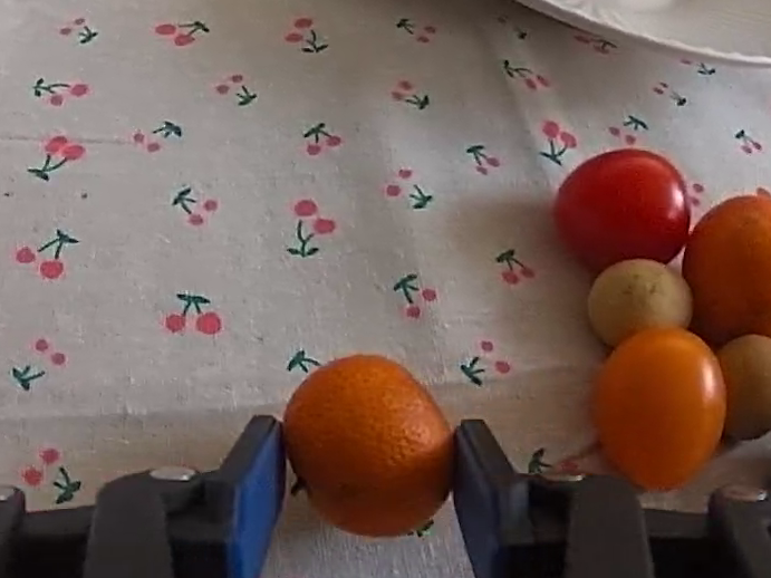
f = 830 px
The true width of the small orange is twenty-eight millimetres.
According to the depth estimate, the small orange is one hundred thirty-eight millimetres from the camera.
